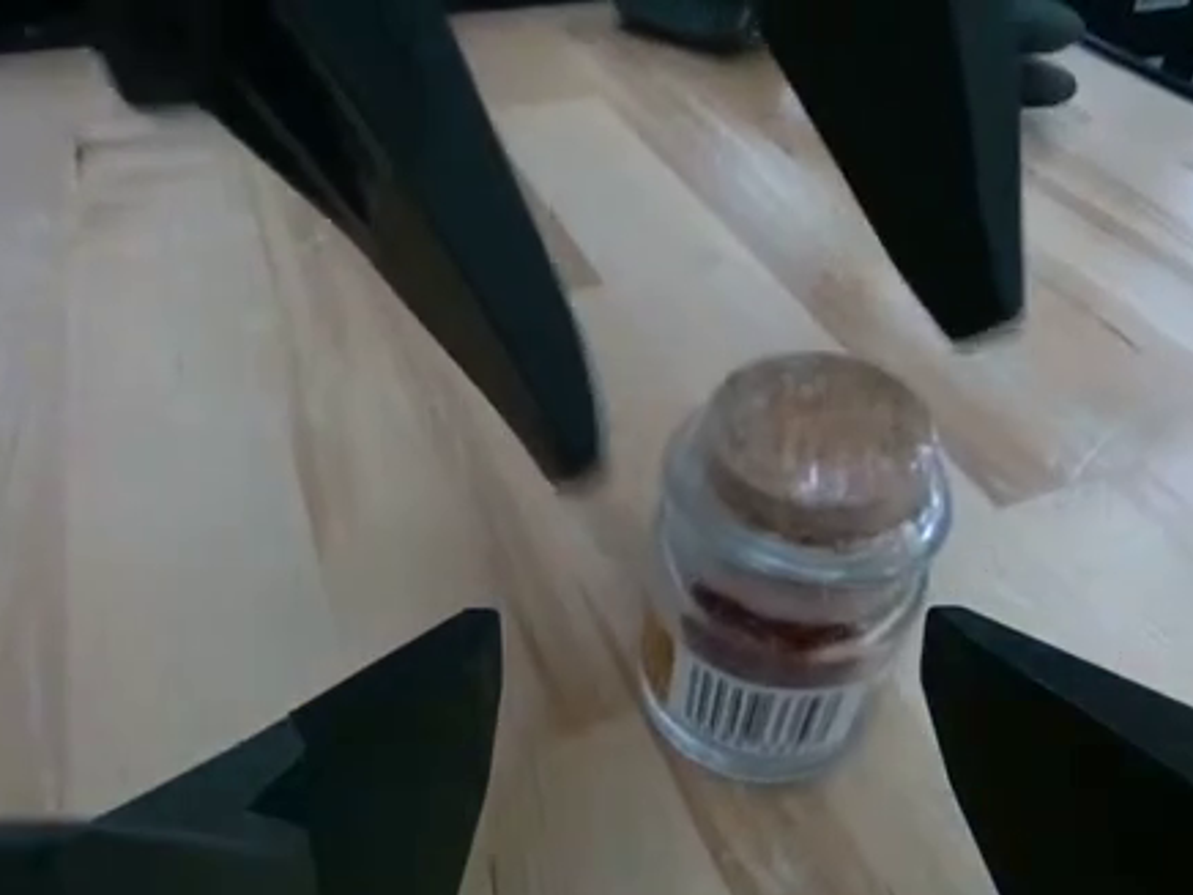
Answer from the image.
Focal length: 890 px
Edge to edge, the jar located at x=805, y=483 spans 4 cm.
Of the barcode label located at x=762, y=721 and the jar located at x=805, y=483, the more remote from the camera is the barcode label.
